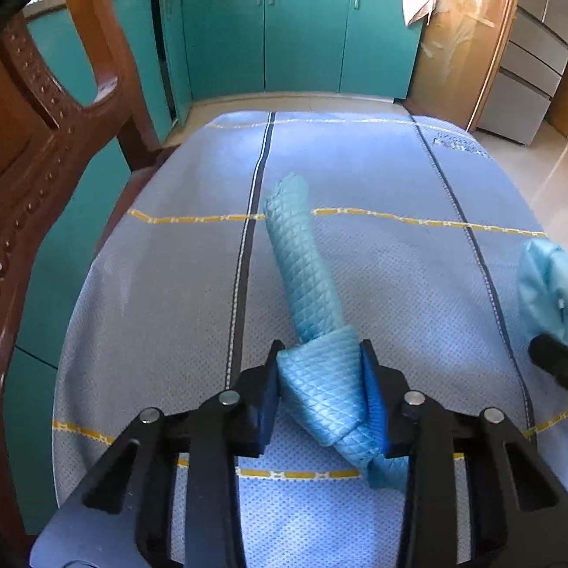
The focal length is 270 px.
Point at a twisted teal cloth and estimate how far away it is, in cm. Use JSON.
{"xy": [322, 389], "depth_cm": 9.1}
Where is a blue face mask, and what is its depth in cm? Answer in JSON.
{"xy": [545, 290], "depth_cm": 9.3}
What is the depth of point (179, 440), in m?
0.062
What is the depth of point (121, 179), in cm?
63.2
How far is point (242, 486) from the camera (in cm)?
9.2
